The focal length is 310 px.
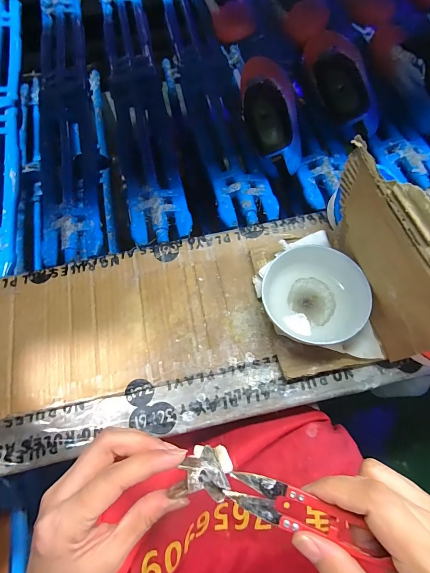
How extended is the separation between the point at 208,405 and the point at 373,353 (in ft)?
0.64

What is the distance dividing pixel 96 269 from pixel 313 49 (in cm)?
59.3

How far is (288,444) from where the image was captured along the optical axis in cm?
36.5

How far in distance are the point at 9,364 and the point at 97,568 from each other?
0.27 m

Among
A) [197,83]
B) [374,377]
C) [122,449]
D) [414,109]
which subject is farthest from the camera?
[197,83]

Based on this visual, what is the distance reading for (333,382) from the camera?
0.36 m

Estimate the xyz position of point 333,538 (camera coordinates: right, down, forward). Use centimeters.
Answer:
(6.7, 14.2, 17.5)

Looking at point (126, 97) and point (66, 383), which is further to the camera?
point (126, 97)

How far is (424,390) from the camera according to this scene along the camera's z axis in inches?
33.06

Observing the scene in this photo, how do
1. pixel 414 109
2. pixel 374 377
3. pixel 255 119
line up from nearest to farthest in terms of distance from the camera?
pixel 374 377, pixel 255 119, pixel 414 109

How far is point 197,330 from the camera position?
381 millimetres

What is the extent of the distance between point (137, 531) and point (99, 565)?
0.086 feet

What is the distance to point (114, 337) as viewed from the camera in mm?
381

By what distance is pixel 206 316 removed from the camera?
0.39 metres

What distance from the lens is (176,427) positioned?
0.35m

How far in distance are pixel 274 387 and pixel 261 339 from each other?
0.06 m

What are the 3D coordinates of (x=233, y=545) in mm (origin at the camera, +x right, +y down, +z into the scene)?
(21, 292, 349)

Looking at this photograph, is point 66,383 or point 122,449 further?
point 66,383

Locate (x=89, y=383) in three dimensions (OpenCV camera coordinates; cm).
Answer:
(-14.7, 11.3, 36.3)

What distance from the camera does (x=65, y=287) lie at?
409 mm

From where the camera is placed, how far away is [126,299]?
1.308 feet

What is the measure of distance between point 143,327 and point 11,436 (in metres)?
0.19

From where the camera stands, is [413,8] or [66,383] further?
[413,8]
